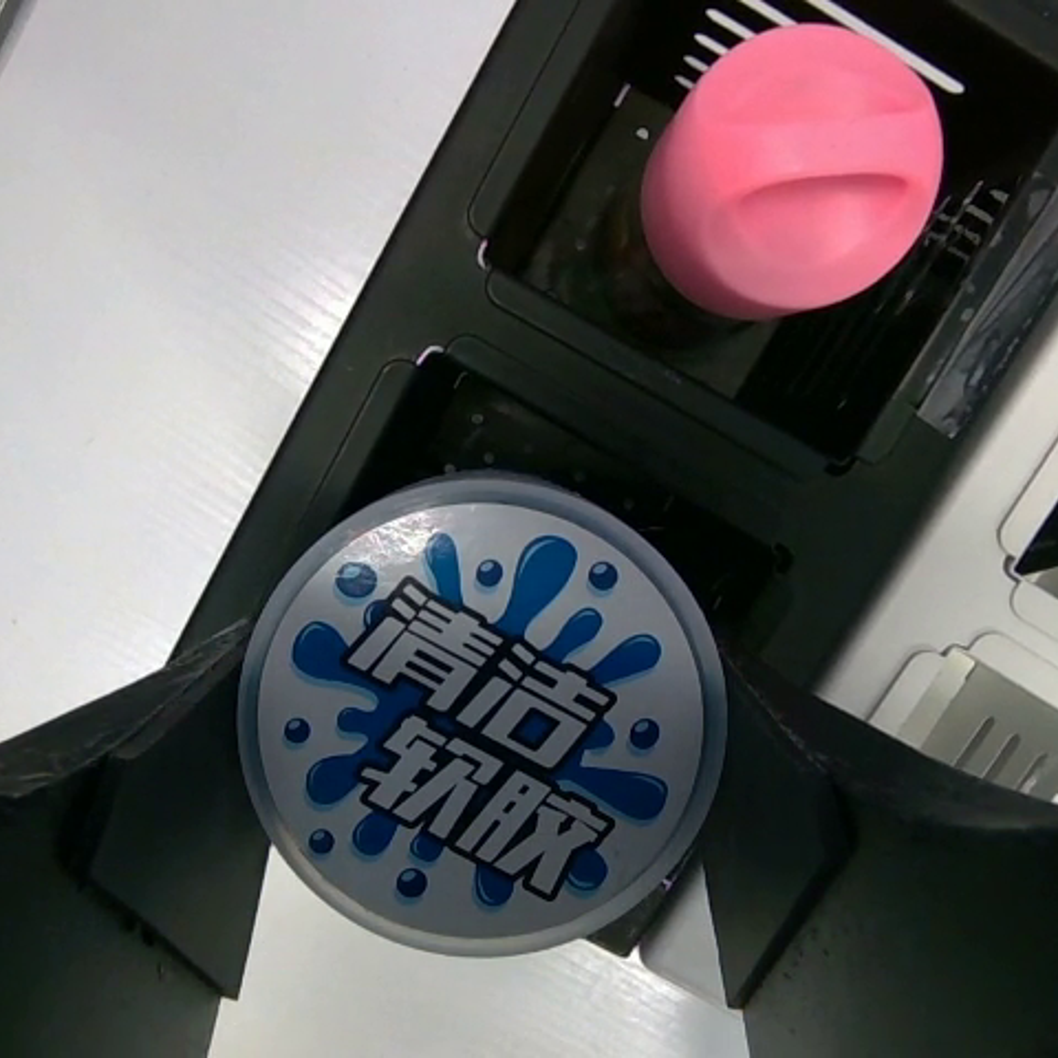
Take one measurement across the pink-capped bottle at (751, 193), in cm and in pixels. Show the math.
Real size ≈ 4.0 cm
Edges: (666, 130), (874, 284)
Size in the image = √((874 - 666)² + (284 - 130)²) = 259 px
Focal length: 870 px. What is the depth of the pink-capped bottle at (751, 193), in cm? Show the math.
Depth = focal length × real size / size in the image = 870 × 4.0 / 259 = 13.4 cm
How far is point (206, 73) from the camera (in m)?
0.27
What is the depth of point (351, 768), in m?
0.11
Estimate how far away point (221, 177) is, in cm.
27.0
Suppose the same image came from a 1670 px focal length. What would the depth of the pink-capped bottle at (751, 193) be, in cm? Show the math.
Depth = focal length × real size / size in the image = 1670 × 4.0 / 259 = 25.8 cm
